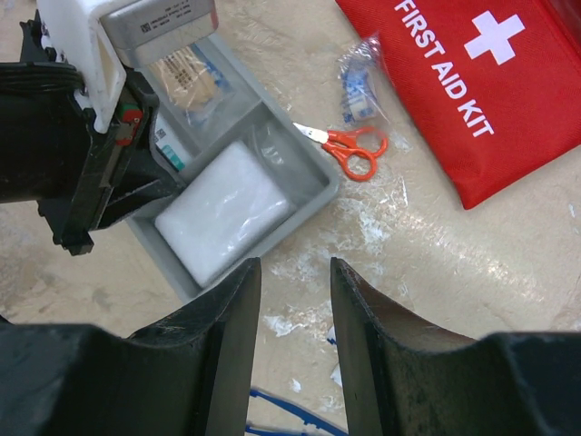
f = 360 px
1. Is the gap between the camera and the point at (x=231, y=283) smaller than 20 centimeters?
Yes.
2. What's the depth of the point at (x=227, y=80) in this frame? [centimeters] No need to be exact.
Relative to the camera, the point at (x=227, y=80) sits at a depth of 30 centimeters.
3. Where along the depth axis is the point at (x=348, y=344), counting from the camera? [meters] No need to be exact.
The point at (x=348, y=344) is at a depth of 0.10 meters.
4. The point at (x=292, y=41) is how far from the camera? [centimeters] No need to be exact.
The z-distance from the camera to the point at (x=292, y=41) is 29 centimeters.
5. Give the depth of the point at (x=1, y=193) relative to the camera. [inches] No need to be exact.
The point at (x=1, y=193) sits 6 inches from the camera.
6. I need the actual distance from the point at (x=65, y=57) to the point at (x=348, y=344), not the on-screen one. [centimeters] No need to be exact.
The real-world distance between the point at (x=65, y=57) and the point at (x=348, y=344) is approximately 15 centimeters.
